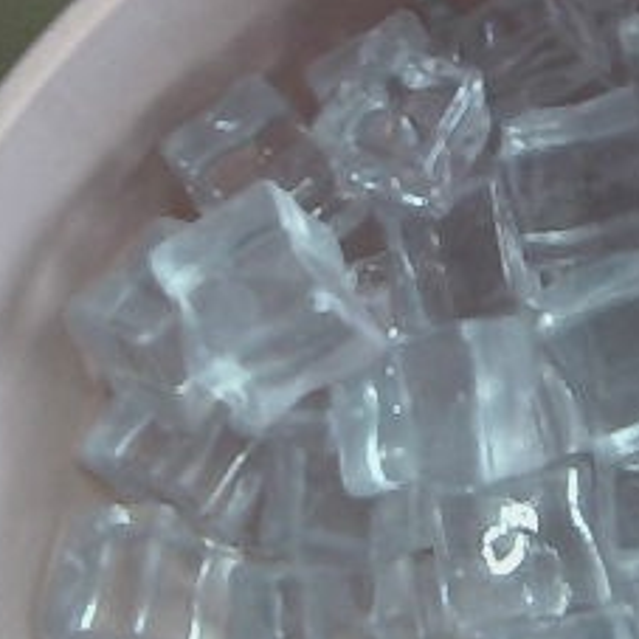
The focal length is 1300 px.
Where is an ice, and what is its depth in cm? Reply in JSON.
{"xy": [257, 282], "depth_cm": 17.4}
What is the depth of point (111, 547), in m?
0.203
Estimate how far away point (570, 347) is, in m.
0.187
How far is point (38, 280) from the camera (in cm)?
18.6
